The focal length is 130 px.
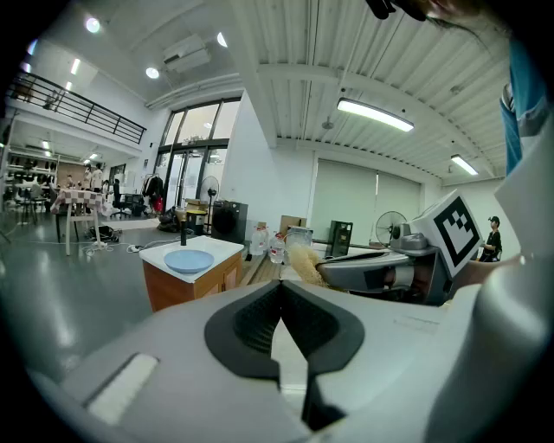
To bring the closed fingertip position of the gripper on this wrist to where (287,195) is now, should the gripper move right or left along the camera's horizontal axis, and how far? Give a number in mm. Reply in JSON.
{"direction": "right", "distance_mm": 199}

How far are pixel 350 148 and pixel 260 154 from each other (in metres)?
2.242

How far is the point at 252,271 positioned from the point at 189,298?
4.336 feet

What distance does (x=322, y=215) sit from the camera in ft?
10.264

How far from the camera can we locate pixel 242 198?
3.158 m

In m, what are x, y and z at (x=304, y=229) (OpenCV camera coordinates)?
(0.491, 0.206, 2.524)

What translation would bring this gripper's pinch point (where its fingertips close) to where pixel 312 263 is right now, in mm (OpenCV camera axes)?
(32, 1, 42)

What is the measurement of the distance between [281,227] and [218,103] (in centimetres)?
485.0

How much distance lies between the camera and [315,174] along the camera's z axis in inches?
117.45

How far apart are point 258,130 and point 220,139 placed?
1277 mm

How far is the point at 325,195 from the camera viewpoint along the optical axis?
3.109 meters

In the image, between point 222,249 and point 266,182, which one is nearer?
point 222,249

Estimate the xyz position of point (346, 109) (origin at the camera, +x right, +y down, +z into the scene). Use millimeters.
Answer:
(901, -1469, 1327)

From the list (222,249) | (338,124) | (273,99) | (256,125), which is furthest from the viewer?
(256,125)

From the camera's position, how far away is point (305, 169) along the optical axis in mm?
3031

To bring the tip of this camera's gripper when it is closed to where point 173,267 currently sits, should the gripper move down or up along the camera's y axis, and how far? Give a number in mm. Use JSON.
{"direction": "down", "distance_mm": 151}

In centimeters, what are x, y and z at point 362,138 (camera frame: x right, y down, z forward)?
(181.4, -176.0, 231.5)

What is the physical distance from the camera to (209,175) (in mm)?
3568

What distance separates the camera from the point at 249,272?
5.545 ft

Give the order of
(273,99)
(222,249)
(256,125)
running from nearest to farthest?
(222,249) → (273,99) → (256,125)

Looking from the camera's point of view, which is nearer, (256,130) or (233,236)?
(233,236)

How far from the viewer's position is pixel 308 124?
2.260 metres

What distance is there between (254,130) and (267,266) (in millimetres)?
3356

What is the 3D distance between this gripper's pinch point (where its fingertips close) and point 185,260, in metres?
0.700

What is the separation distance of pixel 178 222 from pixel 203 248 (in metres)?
2.646

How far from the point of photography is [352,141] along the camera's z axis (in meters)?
2.527
